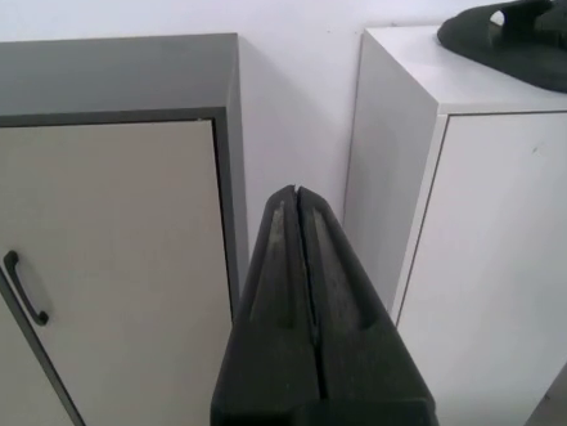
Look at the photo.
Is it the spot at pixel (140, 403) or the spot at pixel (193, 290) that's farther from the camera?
the spot at pixel (140, 403)
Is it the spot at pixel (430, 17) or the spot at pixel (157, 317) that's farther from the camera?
the spot at pixel (430, 17)
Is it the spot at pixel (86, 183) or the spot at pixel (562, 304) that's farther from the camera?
the spot at pixel (562, 304)
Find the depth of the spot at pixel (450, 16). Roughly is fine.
55 cm
